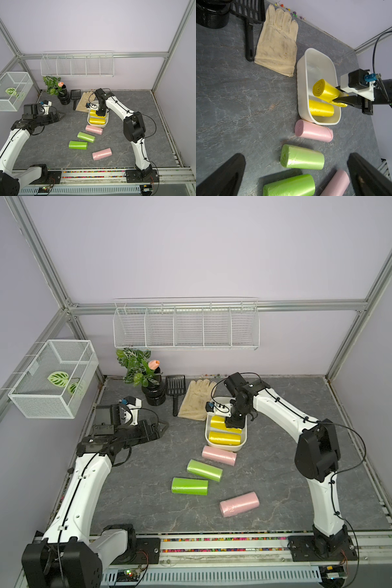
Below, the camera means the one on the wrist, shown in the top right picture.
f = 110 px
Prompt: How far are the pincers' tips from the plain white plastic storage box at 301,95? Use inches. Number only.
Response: 10

